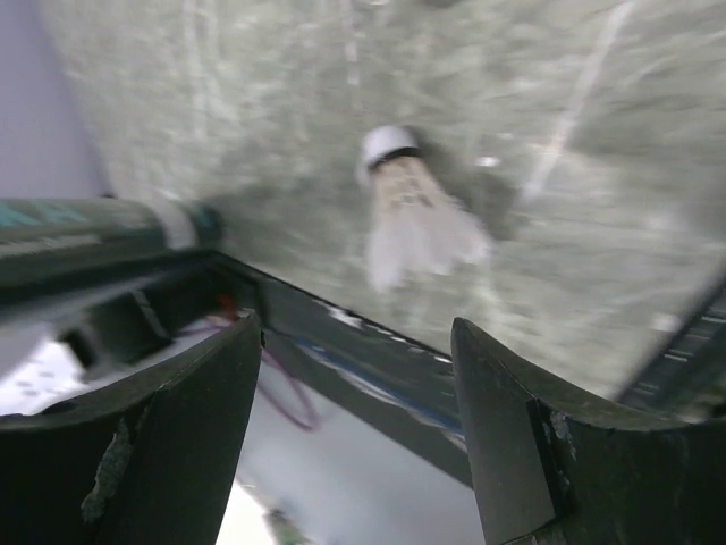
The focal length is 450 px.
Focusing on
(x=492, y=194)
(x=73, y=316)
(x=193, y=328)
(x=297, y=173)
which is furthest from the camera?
(x=193, y=328)

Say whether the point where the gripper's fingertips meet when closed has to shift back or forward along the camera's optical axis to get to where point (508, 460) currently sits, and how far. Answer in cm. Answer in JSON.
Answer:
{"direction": "back", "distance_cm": 6.4}

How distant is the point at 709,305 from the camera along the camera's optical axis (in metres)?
0.165

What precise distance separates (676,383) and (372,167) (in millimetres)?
168

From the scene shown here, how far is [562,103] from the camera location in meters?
0.182

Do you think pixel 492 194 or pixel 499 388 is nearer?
pixel 499 388

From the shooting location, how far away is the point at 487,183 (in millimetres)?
222

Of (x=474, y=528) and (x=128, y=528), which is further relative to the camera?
(x=474, y=528)

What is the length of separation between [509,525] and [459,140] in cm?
17.9

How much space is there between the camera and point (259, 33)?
0.286 m

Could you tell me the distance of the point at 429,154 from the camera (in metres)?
0.238

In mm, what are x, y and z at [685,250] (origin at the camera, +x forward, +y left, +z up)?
(175, -124, 8)

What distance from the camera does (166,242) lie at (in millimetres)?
314

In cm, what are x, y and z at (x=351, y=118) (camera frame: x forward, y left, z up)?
(26.5, 1.2, 9.0)

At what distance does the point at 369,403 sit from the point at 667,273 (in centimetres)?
26.6

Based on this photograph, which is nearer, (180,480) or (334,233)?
(180,480)

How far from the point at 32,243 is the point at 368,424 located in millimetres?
291

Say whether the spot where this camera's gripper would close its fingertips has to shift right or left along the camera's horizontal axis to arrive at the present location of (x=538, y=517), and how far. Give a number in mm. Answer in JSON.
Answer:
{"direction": "right", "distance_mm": 32}

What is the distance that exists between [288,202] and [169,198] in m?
0.231

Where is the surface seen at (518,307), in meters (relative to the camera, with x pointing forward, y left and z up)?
(0.242, -0.080, -0.020)

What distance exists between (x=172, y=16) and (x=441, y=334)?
31.6 centimetres

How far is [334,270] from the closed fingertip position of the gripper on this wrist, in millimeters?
198

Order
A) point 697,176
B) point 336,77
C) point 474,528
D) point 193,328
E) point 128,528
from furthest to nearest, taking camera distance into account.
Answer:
point 193,328, point 474,528, point 336,77, point 697,176, point 128,528

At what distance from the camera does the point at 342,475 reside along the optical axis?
0.505 m

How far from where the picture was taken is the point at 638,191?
0.177 metres

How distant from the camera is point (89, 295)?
261 millimetres

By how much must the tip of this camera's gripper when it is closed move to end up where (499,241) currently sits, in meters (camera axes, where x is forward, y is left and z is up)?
(0.082, -0.072, 0.033)
